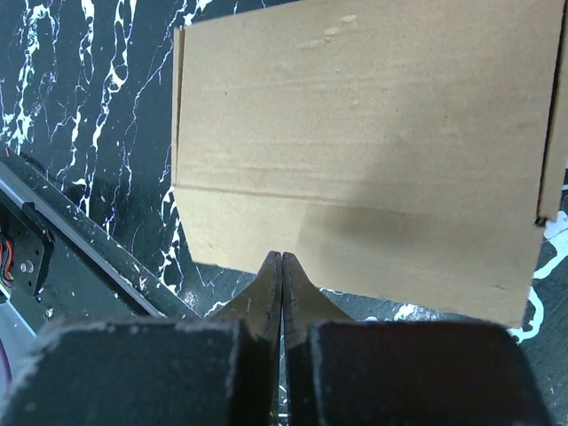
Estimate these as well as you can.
> Depth-wise, which is further back, pixel [466, 180] or pixel [317, 258]?
A. pixel [317, 258]
B. pixel [466, 180]
A
> Does pixel [104, 288] sit beyond the 0.2 m mark from the camera?
A. Yes
B. No
A
> Pixel [107, 56] vs pixel [399, 100]: is the first one nearer the camera?
A. No
B. Yes
A
> Distance from camera to pixel [153, 200]: does it exceed 0.15 m?
A. Yes
B. No
A
